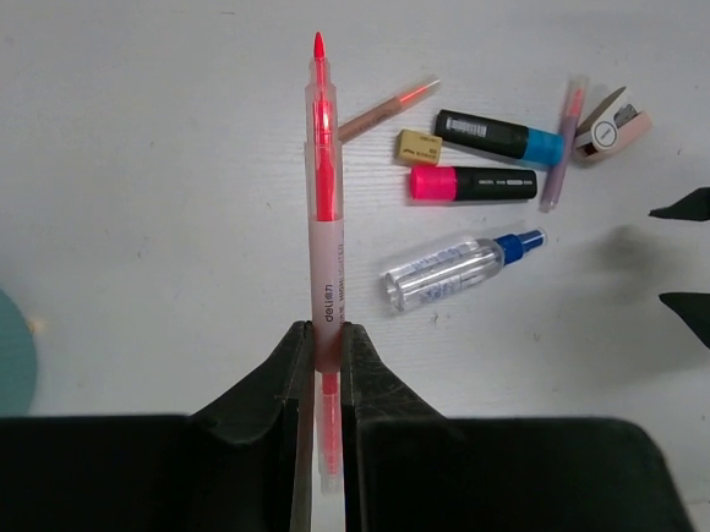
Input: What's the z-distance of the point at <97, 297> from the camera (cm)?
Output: Approx. 33 cm.
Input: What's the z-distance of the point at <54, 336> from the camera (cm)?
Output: Approx. 32 cm.
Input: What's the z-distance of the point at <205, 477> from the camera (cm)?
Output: Approx. 4 cm.
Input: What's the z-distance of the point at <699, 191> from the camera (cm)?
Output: Approx. 32 cm.
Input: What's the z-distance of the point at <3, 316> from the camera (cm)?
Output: Approx. 27 cm.
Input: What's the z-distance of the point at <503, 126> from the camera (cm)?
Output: Approx. 38 cm.
